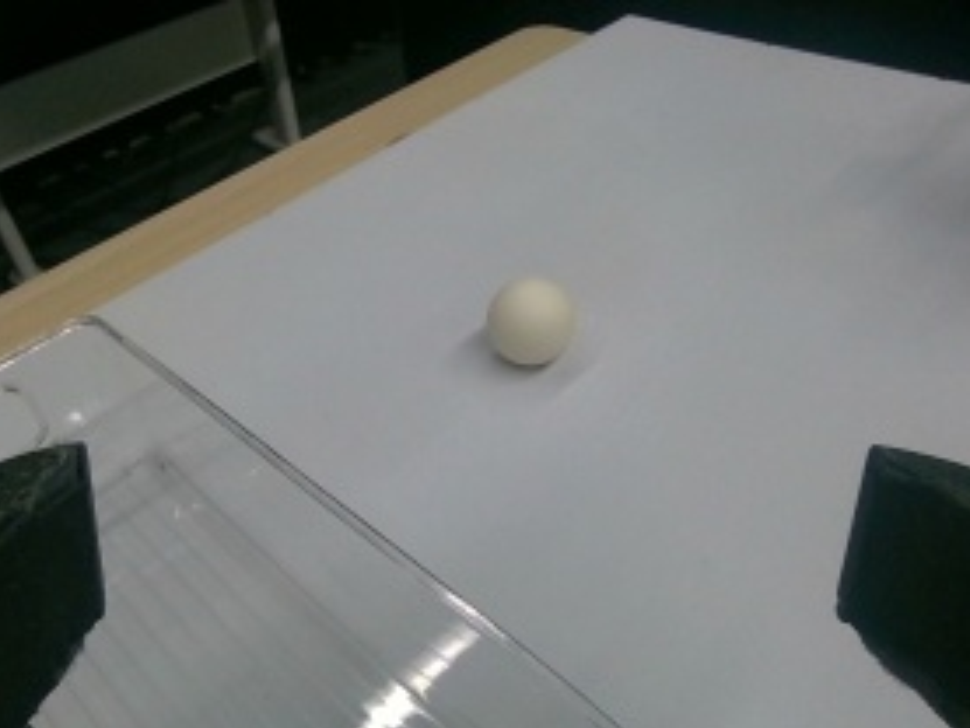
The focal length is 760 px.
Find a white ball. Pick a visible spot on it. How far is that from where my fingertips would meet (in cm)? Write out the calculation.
Where the fingertips would meet: at (467, 470), depth ≈ 11.4 cm
White ball: at (534, 313), depth ≈ 33.6 cm
Ahead = object depth - fingertip depth = 33.6 - 11.4 = 22.2 cm
Right of the fingertips ≈ 4.8 cm
Down from the fingertips ≈ -5.5 cm
Total distance = √(ahead² + right² + down²) = √(22.2² + 4.8² + (-5.5)²) = 23.4 cm
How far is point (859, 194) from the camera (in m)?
0.437
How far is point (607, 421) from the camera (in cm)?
33.4
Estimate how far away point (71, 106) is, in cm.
160.0
